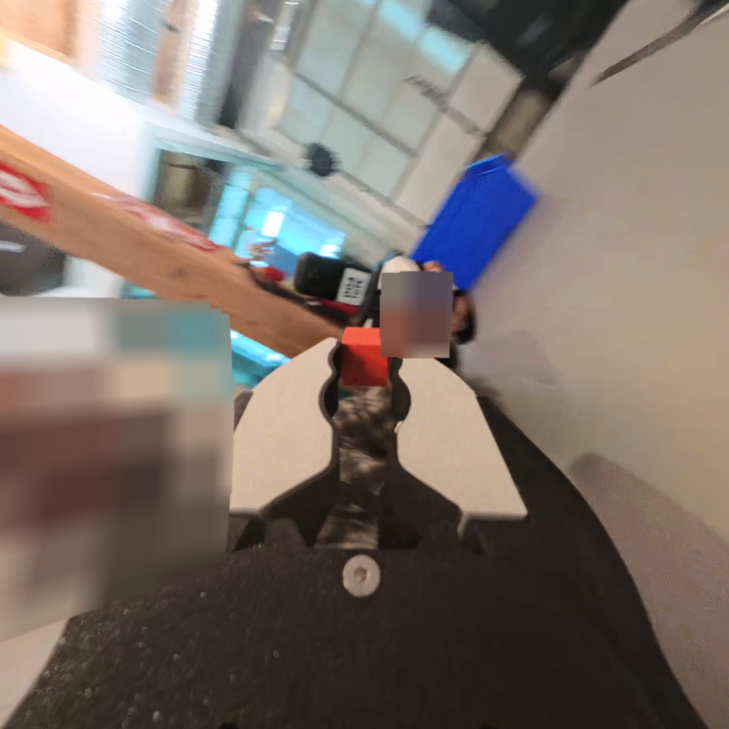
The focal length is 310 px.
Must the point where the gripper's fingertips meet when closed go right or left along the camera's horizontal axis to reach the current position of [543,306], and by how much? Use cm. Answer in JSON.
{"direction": "right", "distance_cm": 22.3}

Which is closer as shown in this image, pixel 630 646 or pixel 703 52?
pixel 630 646

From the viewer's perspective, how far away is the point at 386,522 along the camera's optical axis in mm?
373

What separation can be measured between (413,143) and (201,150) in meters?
3.195

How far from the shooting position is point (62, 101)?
1797 mm

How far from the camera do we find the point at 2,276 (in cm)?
185.1

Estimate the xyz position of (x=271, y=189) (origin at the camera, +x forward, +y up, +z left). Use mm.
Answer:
(4475, 2564, 1364)

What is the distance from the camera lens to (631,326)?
0.266 metres

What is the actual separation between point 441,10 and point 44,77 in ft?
7.328

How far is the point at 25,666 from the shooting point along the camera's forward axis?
0.343m

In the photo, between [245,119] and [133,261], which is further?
[245,119]

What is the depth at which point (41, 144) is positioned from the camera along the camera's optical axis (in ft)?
6.131

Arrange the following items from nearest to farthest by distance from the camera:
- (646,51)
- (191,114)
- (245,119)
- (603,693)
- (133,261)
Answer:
(603,693) < (646,51) < (133,261) < (191,114) < (245,119)

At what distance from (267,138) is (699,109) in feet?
17.503

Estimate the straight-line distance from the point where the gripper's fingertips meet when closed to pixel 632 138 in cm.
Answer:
48.7

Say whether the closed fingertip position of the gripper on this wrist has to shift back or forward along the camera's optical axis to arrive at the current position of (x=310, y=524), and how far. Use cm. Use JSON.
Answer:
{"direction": "back", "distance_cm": 6.9}

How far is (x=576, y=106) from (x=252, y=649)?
0.834m

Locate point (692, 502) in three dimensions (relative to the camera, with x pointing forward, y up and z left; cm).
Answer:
(18.1, -8.1, -19.4)

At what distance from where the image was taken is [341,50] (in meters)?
4.002

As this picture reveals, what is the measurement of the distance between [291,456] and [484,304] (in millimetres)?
512

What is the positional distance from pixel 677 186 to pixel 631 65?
34.0 cm

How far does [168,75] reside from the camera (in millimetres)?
2911

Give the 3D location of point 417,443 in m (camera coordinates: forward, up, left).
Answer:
(0.078, -0.020, -0.014)

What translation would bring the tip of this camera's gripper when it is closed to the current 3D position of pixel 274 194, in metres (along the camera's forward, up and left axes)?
(4.394, 2.505, 1.332)

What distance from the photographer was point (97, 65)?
1.919 metres

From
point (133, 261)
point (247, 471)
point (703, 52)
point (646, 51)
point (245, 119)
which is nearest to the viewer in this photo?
point (247, 471)

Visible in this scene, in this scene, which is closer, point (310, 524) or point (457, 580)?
point (457, 580)
